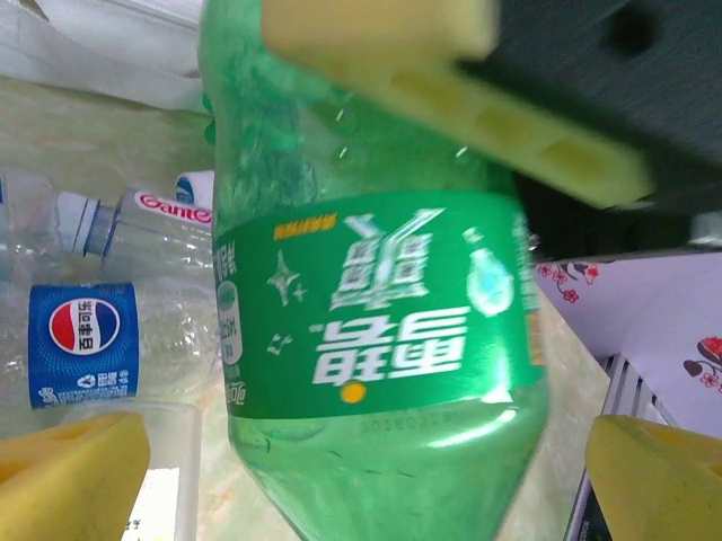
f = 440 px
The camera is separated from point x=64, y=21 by 268 mm.
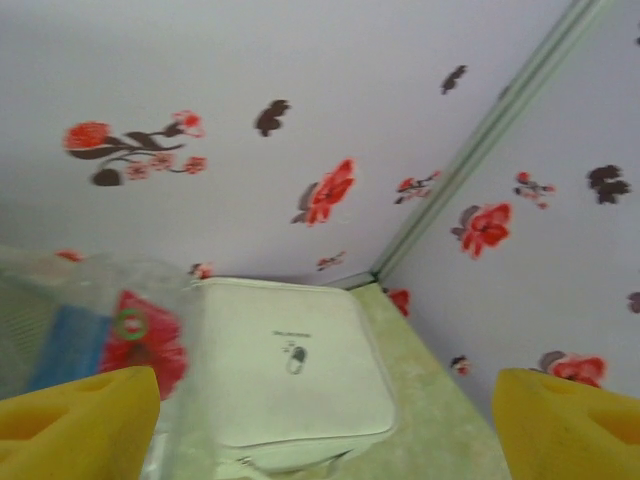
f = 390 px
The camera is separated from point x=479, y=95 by 584 mm.
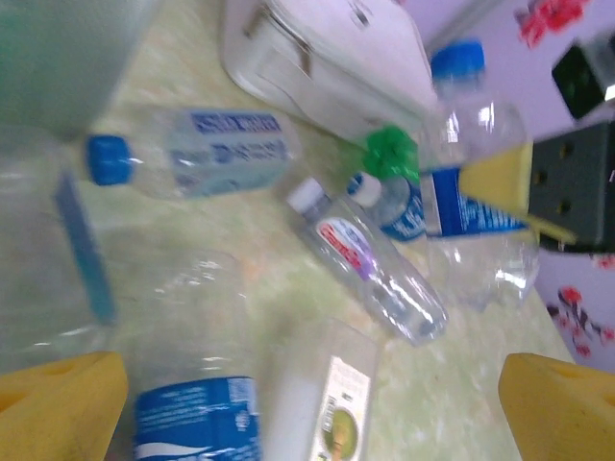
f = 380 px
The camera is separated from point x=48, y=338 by 167 mm.
